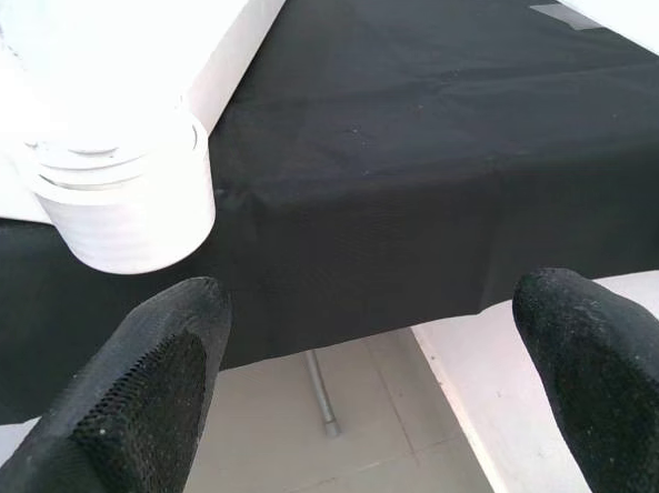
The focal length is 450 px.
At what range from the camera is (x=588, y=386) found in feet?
0.235

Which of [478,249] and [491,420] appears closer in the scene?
[478,249]

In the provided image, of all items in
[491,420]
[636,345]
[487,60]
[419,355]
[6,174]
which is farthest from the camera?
[419,355]

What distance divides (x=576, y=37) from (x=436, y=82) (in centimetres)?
17.0

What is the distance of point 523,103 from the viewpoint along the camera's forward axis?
0.985 ft

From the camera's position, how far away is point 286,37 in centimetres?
36.1

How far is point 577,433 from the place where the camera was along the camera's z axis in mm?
75

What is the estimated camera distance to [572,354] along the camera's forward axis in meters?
0.075

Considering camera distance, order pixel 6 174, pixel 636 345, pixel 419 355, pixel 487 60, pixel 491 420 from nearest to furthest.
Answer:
pixel 636 345 < pixel 6 174 < pixel 487 60 < pixel 491 420 < pixel 419 355

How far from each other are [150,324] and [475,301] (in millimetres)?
273

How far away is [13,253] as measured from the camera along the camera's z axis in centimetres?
19.8

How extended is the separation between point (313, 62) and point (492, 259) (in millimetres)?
190

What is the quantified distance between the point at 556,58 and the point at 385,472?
69.4 centimetres

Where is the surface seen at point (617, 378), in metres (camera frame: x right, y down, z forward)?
(0.042, 0.019, 0.065)

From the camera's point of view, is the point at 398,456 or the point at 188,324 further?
the point at 398,456

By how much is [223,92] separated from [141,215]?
0.442 ft

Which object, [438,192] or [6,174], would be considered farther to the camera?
[438,192]

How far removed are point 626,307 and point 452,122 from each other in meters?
0.226

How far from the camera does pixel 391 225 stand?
252 mm

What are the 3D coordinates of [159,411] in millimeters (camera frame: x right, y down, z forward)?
(-25, 24, 66)

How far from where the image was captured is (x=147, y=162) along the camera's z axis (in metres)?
0.155

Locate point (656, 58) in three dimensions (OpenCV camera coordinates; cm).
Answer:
(26.2, -15.1, 35.4)

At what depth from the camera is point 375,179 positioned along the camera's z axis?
241 millimetres
